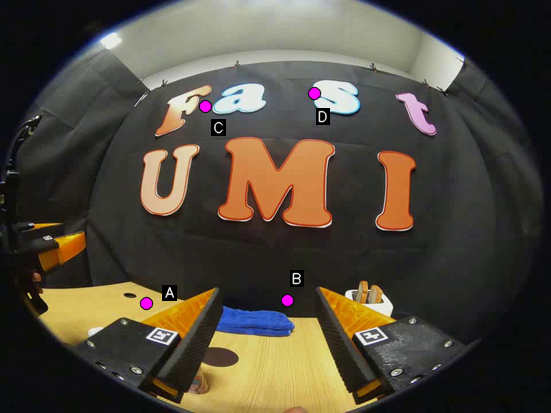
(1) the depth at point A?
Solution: About 39.0 centimeters
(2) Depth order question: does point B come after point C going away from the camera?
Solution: Nope
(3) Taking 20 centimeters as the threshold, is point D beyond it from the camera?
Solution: Yep
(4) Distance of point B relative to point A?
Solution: About 44.4 centimeters
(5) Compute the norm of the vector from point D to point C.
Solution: About 45.4 centimeters
